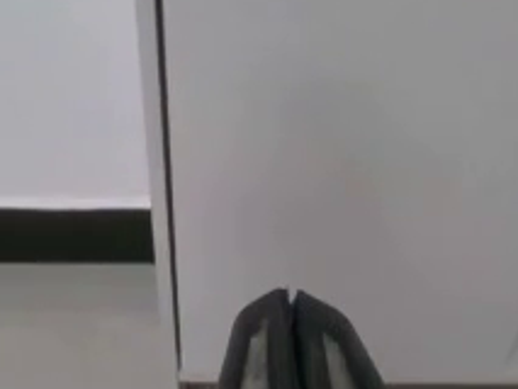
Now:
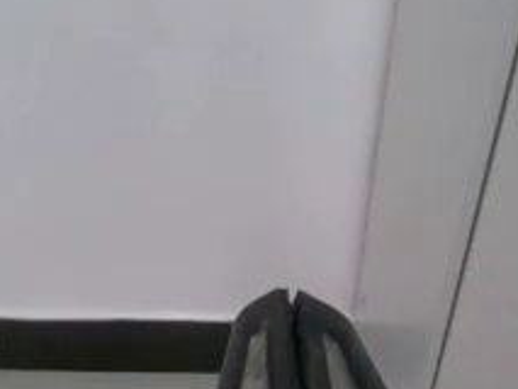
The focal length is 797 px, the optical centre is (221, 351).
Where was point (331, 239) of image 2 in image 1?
[133, 119]
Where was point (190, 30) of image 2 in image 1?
out of view
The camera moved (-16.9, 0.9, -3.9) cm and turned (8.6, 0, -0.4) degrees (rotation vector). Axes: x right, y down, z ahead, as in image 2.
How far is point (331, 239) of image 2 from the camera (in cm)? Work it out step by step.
Match in image 1: (133, 119)
Lens distortion: small
Without the rotation = (133, 119) rotated by (-8.6, 0, 0.4) degrees = (137, 244)
Disparity in x = 137 - 331 = -194 px
Pixels from centre = 137 - 221 = -84 px
Depth = (focal length * move right - pixels from centre * move ahead) / disparity = (797 * (-16.9) - (-84) * (-3.9)) / (-194) = (-13469.3 - 327.6) / (-194) = -13796.9 / (-194) = 71.1 cm
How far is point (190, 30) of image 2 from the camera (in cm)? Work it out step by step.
Match in image 1: out of view, so can't triangulate
Depth by eye ~ 59.3 cm
